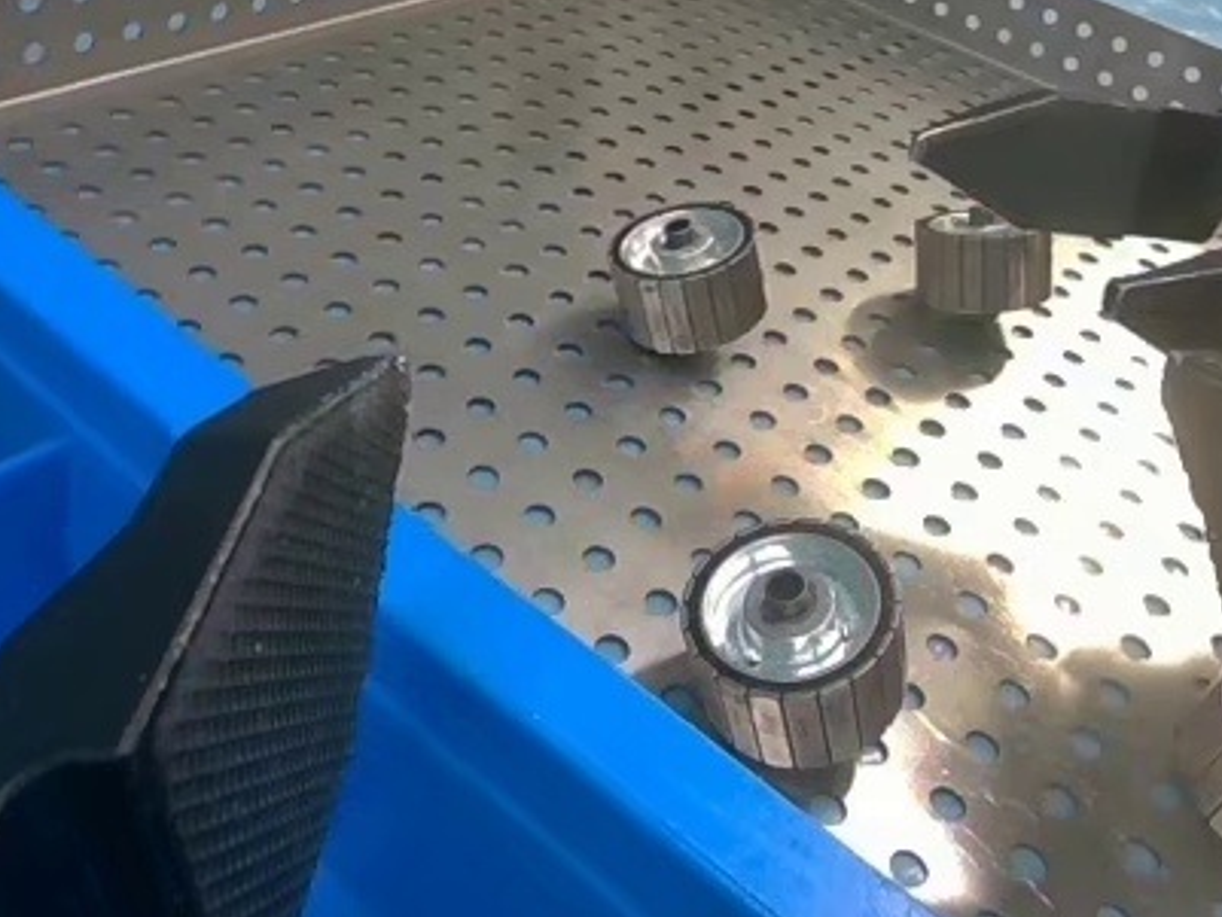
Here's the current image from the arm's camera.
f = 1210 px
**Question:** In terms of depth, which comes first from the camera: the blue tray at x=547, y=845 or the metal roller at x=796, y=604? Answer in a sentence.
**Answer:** The closer one is the blue tray.

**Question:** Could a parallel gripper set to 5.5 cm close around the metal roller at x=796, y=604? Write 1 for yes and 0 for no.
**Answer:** 1

